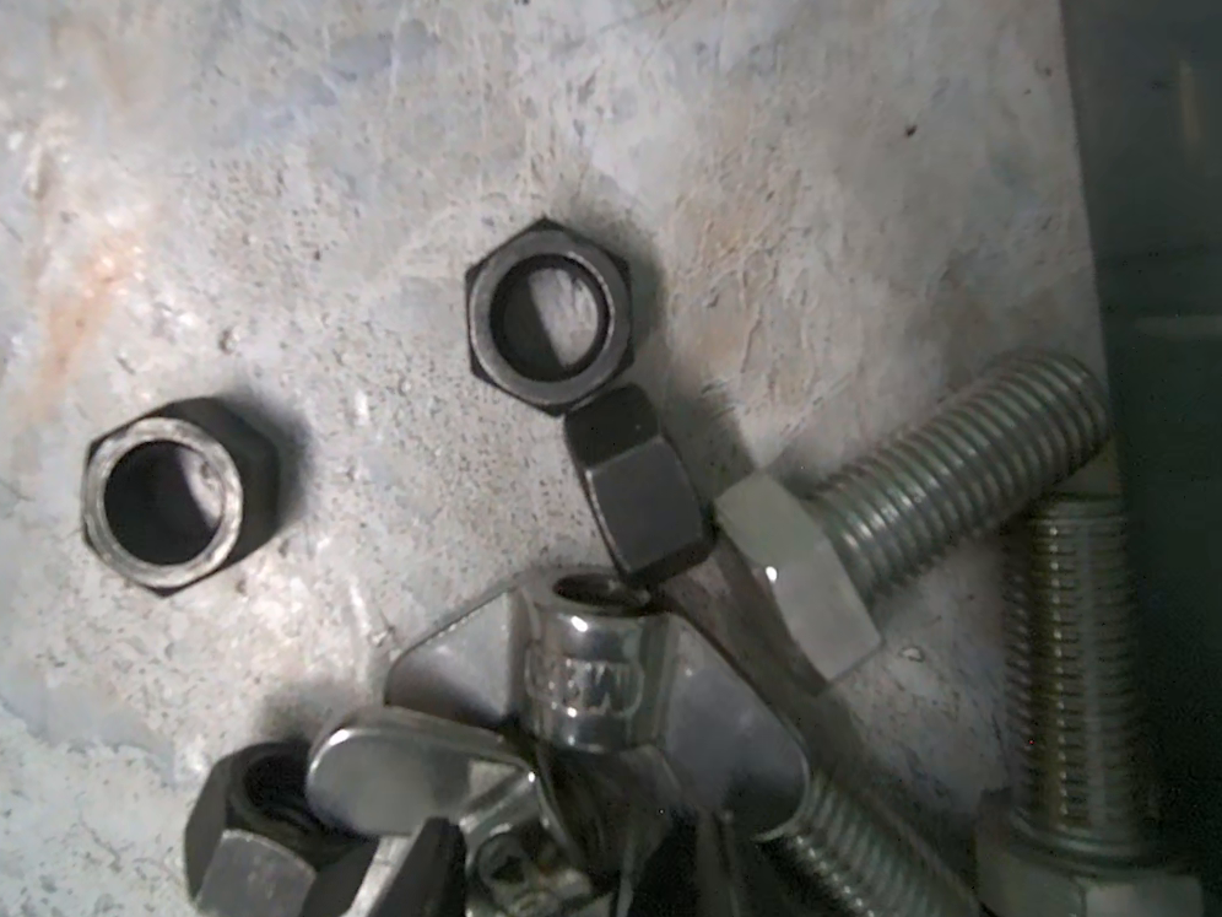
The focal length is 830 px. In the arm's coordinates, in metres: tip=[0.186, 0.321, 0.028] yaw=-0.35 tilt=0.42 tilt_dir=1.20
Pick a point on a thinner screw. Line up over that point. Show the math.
Thinner screw: at (1017, 430)
Spot straight below the gripper: (557, 825)
Error right in the image ≈ 0.056 m
Error up in the image ≈ 0.045 m
Image right, in the arm's axes = (cos(yaw), sin(yaw)) = (cos(-0.35), sin(-0.35)) = (0.939, -0.343)
Image up, in the arm's axes = (-sin(yaw), cos(yaw)) = (0.343, 0.939)
Move = error right · image right + error up · image up = 0.056 · (0.939, -0.343) + 0.045 · (0.343, 0.939) = (0.068, 0.023) m
Target = tip + move = (0.186, 0.321) + (0.068, 0.023) = (0.254, 0.344) m
Length of the move = √(0.068² + 0.023²) = 0.072 m
Lined up to begin with (within 0.02 m)? 0.072 ≥ 0.02, so no
